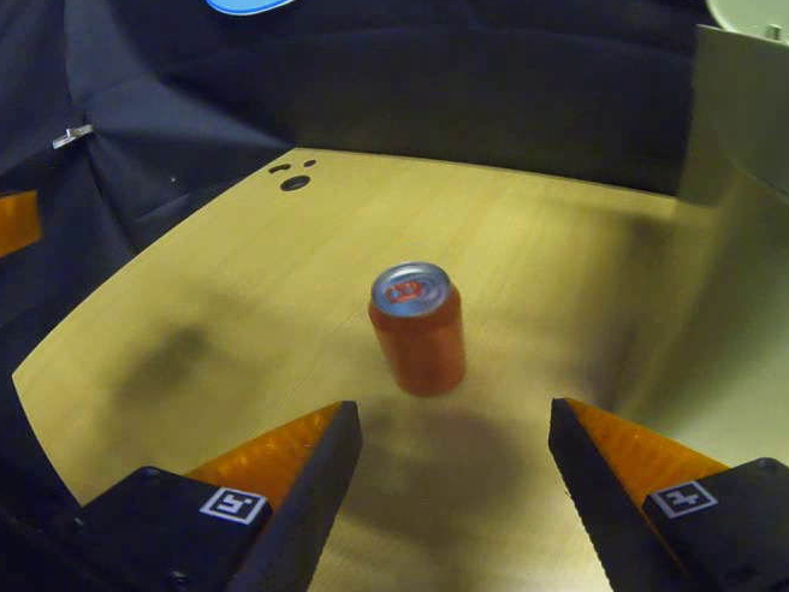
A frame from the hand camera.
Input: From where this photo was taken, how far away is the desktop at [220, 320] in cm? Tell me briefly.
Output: Approximately 37.7cm.
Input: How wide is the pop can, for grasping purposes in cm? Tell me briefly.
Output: That'd be about 5.4cm.
